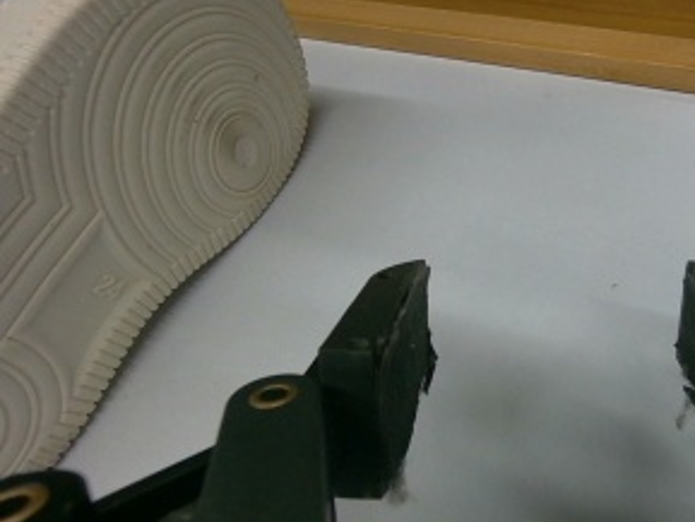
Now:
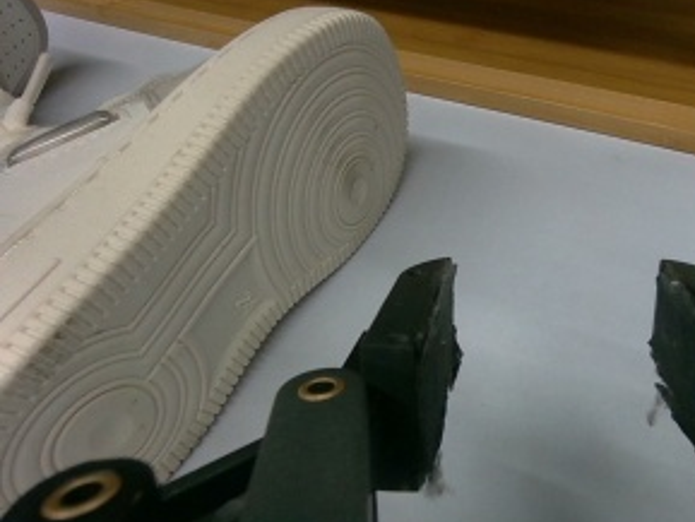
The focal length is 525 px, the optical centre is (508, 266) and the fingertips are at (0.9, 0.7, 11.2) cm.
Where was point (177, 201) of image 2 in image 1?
out of view
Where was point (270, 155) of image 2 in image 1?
[101, 114]
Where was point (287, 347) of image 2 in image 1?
[179, 331]
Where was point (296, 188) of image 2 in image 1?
[152, 153]
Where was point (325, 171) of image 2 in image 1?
[191, 131]
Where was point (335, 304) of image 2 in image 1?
[238, 279]
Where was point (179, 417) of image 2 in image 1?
[32, 421]
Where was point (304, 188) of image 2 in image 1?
[163, 152]
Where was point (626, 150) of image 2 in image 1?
[557, 86]
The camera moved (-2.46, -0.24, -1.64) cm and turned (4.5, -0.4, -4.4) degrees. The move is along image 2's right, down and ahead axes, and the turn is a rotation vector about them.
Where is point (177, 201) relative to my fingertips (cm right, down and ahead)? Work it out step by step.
Match in image 1: out of view, so can't triangulate
Depth by eye ≈ 11.2 cm
Right of the camera = (x - centre x) × depth / focal length = (177 - 508) × 11.2 / 525 = -7.1 cm
Down from the camera = (y - centre y) × depth / focal length = (201 - 266) × 11.2 / 525 = -1.4 cm
From the fingertips = (right, down, depth) - fingertips = (-7.1, -1.4, 11.2) - (0.9, 0.7, 11.2) = (-8.0, -2.1, 0.0) cm
Would closing now pinch that exact spot? no
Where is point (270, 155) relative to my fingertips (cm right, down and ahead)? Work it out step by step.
Match in image 1: (101, 114)
Lens distortion: small
With the camera's turn undone = (101, 114) rotated by (-4.5, 0.4, 4.4) degrees = (126, 129)
Parallax in x = 126 - 270 = -144 px
Pixels from centre = 126 - 508 = -382 px
Depth = (focal length × move right - pixels from centre × move ahead) / parallax = (525 × (-2.46) - (-382) × (-1.64)) / (-144) = (-1291.5 - 626.48) / (-144) = -1917.98 / (-144) = 13.3 cm
Right of the camera = (x - centre x) × depth / focal length = (270 - 508) × 13.3 / 525 = -6.0 cm
Down from the camera = (y - centre y) × depth / focal length = (155 - 266) × 13.3 / 525 = -2.8 cm
From the fingertips = (right, down, depth) - fingertips = (-6.0, -2.8, 13.3) - (0.9, 0.7, 11.2) = (-6.9, -3.5, 2.1) cm
Would closing now pinch that exact spot? no
